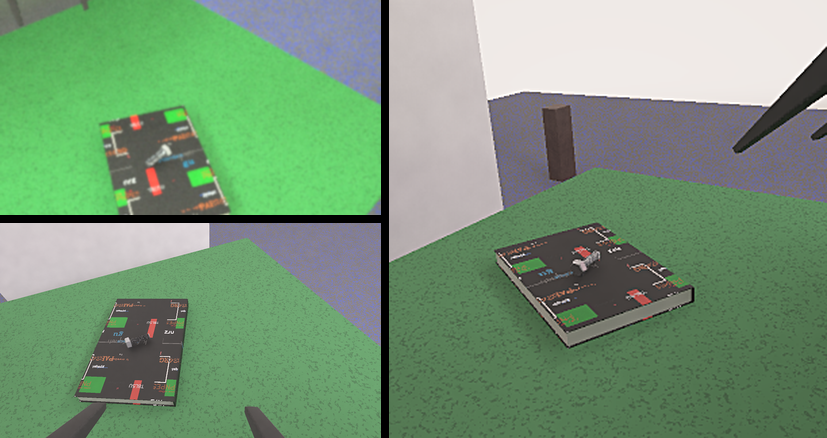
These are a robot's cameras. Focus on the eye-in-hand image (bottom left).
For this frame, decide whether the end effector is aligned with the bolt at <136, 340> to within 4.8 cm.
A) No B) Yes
A)
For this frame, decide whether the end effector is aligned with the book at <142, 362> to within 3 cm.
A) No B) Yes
A)
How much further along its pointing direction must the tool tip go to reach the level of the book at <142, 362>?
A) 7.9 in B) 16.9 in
A)
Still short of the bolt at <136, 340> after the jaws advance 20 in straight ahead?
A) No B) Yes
A)
